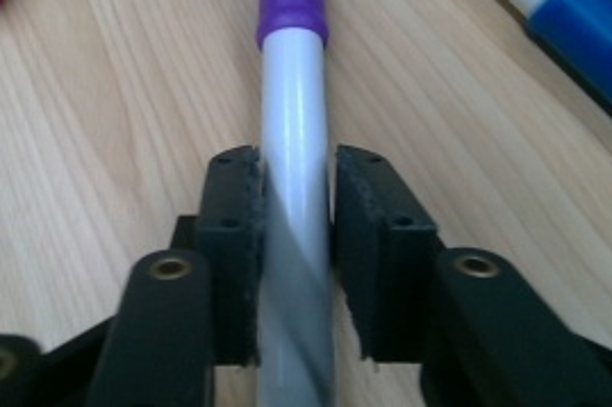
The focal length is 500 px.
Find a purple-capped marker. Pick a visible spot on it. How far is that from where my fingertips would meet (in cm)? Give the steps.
Where the fingertips would meet: pixel (293, 181), depth ≈ 11.2 cm
Purple-capped marker: pixel (296, 374), depth ≈ 7.7 cm
Forward = object depth − fingertip depth = 7.7 − 11.2 = -3.5 cm
Right of the fingertips ≈ -0.2 cm
Down from the fingertips ≈ 2.8 cm
Total distance = √(forward² + right² + down²) = √((-3.5)² + (-0.2)² + 2.8²) = 4.5 cm
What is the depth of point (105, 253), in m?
0.11
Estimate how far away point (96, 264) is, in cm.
10.8
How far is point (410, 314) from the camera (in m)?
0.07
